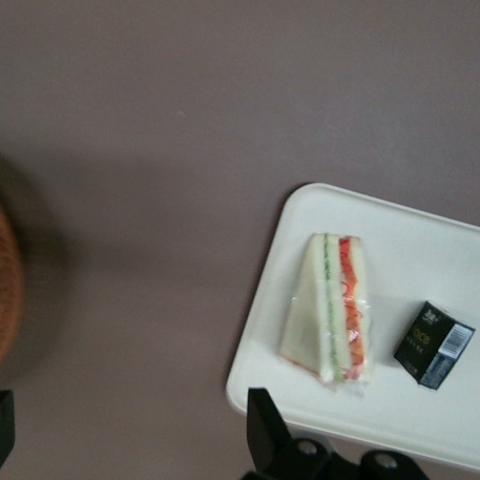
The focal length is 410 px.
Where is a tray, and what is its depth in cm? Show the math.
Position in the image: (462, 267)
Edges: (370, 443), (432, 214)
Span in the image = √((432 - 370)² + (443 - 214)²) = 237 px
Real span ≈ 26.7 cm
Distance = focal length · real span / span in the image = 410 · 26.7 / 237 = 46.2 cm
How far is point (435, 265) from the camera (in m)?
0.42
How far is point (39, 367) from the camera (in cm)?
45.4
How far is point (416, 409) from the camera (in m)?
0.45
